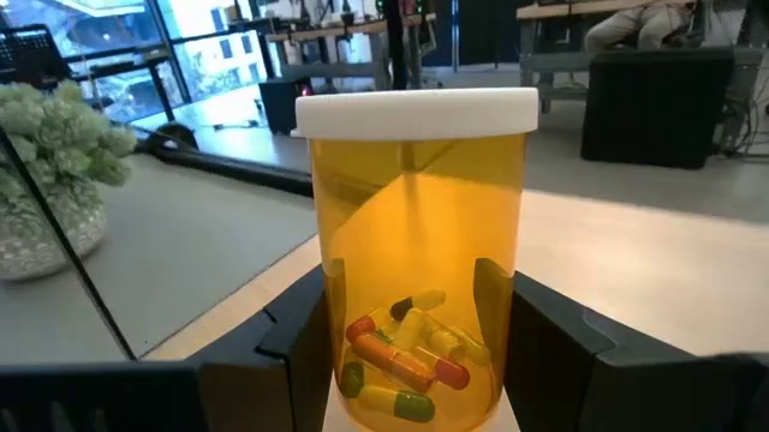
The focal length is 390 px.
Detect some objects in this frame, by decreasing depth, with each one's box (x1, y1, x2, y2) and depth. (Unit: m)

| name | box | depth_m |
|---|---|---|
| black box | [260, 78, 312, 136] | 3.391 |
| wooden desk | [267, 13, 436, 90] | 3.121 |
| black office chair | [0, 24, 113, 109] | 2.946 |
| black office chair | [615, 0, 708, 48] | 2.078 |
| black box | [582, 48, 734, 169] | 1.998 |
| green potted plant | [0, 82, 136, 281] | 0.276 |
| wooden desk | [145, 191, 769, 432] | 0.148 |
| colored capsule pill | [340, 362, 364, 398] | 0.073 |
| colored capsule pill | [359, 385, 435, 422] | 0.071 |
| colored capsule pill | [449, 326, 490, 366] | 0.071 |
| colored capsule pill | [415, 347, 471, 390] | 0.069 |
| colored capsule pill | [345, 308, 391, 343] | 0.069 |
| colored capsule pill | [352, 334, 435, 392] | 0.069 |
| colored capsule pill | [392, 307, 423, 352] | 0.068 |
| colored capsule pill | [389, 289, 446, 320] | 0.067 |

